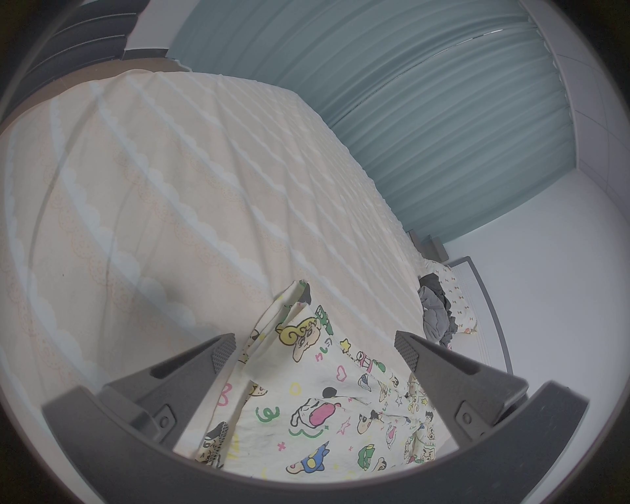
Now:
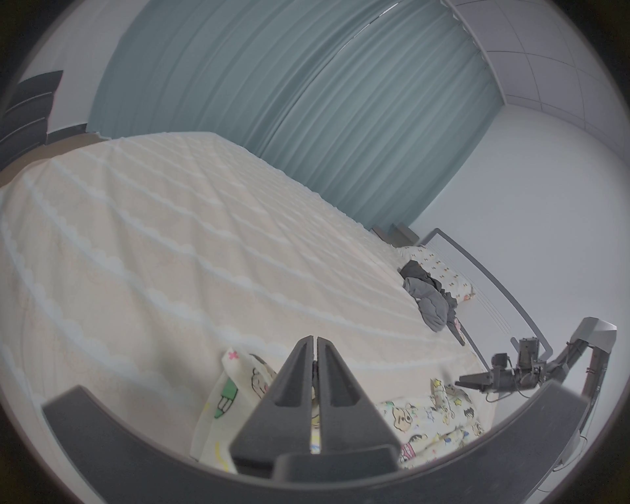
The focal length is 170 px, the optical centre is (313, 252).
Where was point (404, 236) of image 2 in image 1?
[435, 251]
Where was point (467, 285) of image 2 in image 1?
[473, 320]
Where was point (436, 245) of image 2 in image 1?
[461, 272]
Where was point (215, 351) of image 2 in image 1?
[290, 264]
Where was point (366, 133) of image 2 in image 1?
[436, 140]
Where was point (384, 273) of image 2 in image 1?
[406, 273]
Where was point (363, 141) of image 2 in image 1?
[431, 147]
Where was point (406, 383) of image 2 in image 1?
[393, 358]
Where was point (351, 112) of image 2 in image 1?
[429, 115]
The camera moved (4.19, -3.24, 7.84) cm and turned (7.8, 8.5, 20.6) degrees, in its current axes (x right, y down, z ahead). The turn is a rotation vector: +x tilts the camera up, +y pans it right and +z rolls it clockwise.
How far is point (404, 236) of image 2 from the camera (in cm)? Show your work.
Match in image 1: (435, 251)
Lens distortion: too large to triangulate
Estimated depth: about 168.4 cm
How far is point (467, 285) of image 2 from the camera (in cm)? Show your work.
Match in image 1: (473, 320)
Lens distortion: too large to triangulate
Estimated depth: about 100.8 cm
